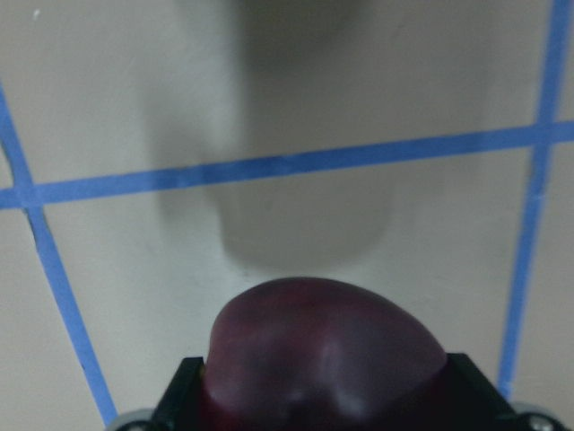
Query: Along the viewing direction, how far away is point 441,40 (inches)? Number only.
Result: 7
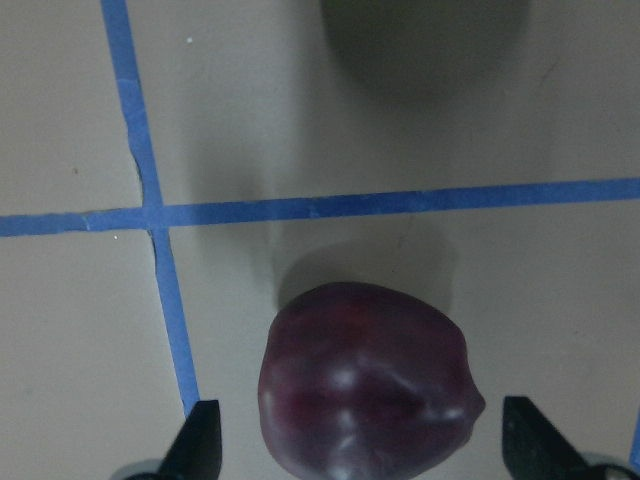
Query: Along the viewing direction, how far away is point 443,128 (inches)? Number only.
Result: 8
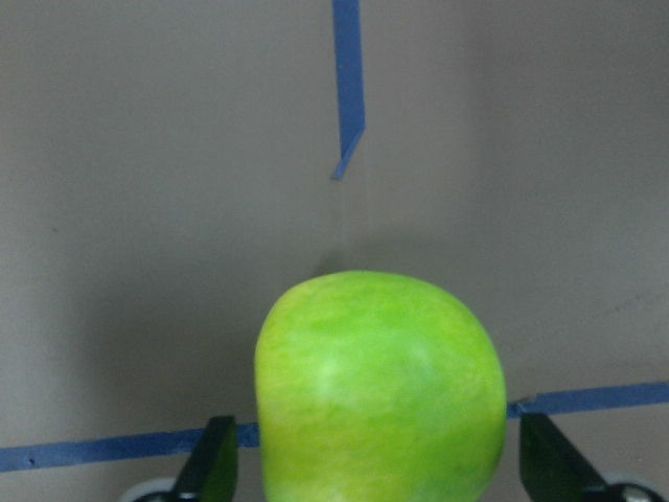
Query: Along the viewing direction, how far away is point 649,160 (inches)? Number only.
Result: 8
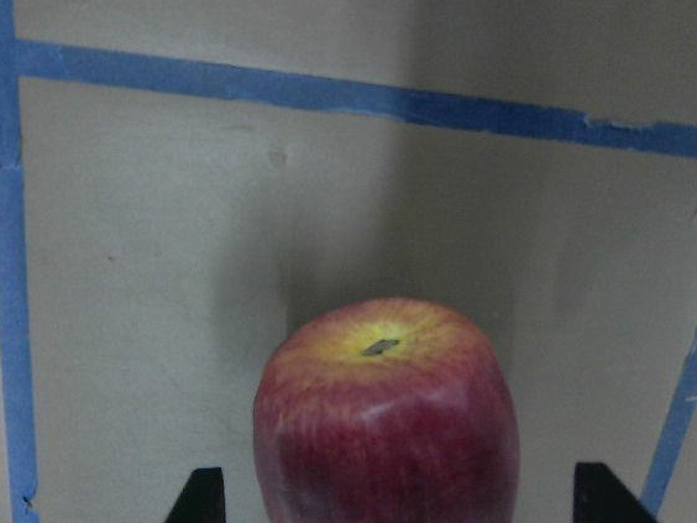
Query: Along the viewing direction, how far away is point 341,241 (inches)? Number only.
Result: 7
